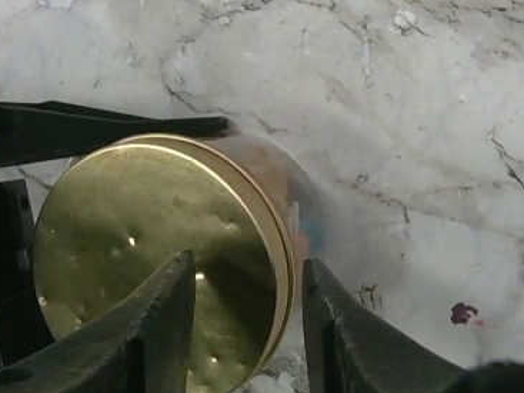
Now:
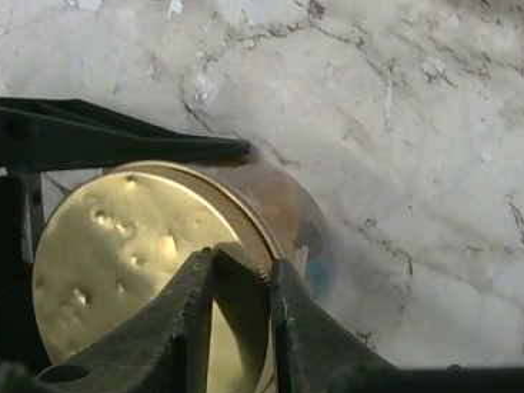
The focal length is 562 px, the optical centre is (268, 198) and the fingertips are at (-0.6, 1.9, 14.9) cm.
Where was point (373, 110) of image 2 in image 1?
[352, 69]
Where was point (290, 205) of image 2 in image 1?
[277, 167]
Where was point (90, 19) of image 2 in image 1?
[63, 16]
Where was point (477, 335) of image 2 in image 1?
[477, 270]
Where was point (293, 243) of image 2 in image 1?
[285, 201]
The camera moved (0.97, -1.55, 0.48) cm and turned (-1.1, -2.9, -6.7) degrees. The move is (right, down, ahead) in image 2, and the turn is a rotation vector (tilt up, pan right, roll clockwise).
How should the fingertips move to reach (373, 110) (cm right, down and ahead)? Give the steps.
Match in image 1: (352, 69)
Lens distortion: small
Corrected for the turn = (352, 69) rotated by (1.1, 2.9, 6.7) degrees = (397, 69)
Parallax in y = 69 − 110 = -41 px
Pixels from centre = 69 − 198 = -129 px
Depth = (focal length × move down − pixels from centre × move ahead) / parallax = (562 × (-1.55) − (-129) × 0.48) / (-41) = (-871.1 − (-61.92)) / (-41) = -809.18 / (-41) = 19.7 cm
Right of the camera = (x − centre x) × depth / focal length = (373 − 268) × 19.7 / 562 = 3.7 cm
Down from the camera = (y − centre y) × depth / focal length = (110 − 198) × 19.7 / 562 = -3.1 cm
From the fingertips = (right, down, depth) − fingertips = (3.7, -3.1, 19.7) − (-0.6, 1.9, 14.9) = (4.3, -5.0, 4.8) cm
If I closed now, would that point be between the fingertips? no
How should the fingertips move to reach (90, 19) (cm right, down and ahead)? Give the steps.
Match in image 1: (63, 16)
Lens distortion: small
Corrected for the turn = (63, 16) rotated by (1.1, 2.9, 6.7) degrees = (116, -14)
Parallax in y = -14 − 19 = -33 px
Pixels from centre = -14 − 198 = -212 px
Depth = (focal length × move down − pixels from centre × move ahead) / parallax = (562 × (-1.55) − (-212) × 0.48) / (-33) = (-871.1 − (-101.76)) / (-33) = -769.34 / (-33) = 23.3 cm
Right of the camera = (x − centre x) × depth / focal length = (90 − 268) × 23.3 / 562 = -7.4 cm
Down from the camera = (y − centre y) × depth / focal length = (19 − 198) × 23.3 / 562 = -7.4 cm
From the fingertips = (right, down, depth) − fingertips = (-7.4, -7.4, 23.3) − (-0.6, 1.9, 14.9) = (-6.8, -9.3, 8.4) cm
If I closed now, would that point be between the fingertips? no
